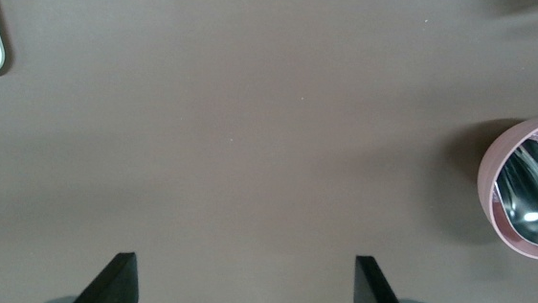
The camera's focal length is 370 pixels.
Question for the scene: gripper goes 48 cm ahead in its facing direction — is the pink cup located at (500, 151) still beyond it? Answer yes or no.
no
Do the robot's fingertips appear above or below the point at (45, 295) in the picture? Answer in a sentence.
In the picture, the robot's fingertips are above the point at (45, 295).
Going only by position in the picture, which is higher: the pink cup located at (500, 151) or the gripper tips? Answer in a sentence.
In the picture, the pink cup located at (500, 151) appears higher than the gripper tips.
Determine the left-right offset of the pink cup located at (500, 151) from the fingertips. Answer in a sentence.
The side offset from the fingertips to the pink cup located at (500, 151) works out to 11.9 in right.
